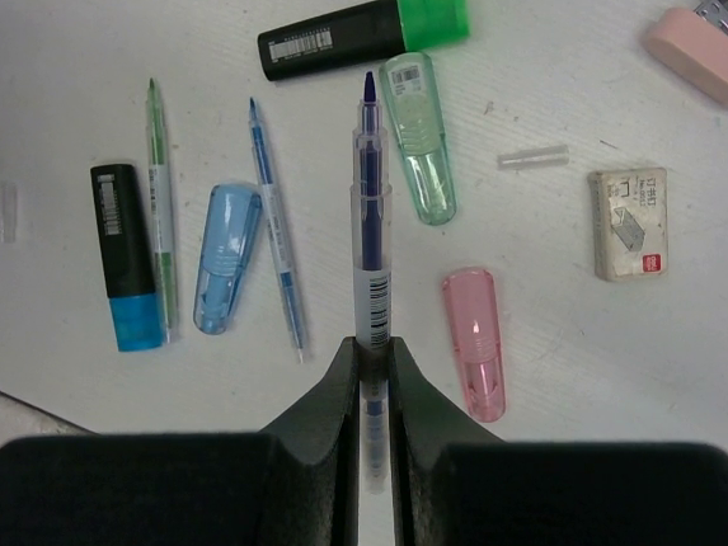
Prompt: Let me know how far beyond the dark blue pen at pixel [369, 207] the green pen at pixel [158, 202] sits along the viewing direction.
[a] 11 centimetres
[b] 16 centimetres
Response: [b]

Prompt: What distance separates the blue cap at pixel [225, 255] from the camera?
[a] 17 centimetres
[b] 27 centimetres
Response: [b]

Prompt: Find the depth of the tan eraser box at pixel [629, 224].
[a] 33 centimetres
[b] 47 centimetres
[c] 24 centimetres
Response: [c]

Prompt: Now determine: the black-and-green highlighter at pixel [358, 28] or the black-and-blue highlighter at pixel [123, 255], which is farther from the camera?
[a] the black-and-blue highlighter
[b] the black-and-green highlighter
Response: [a]

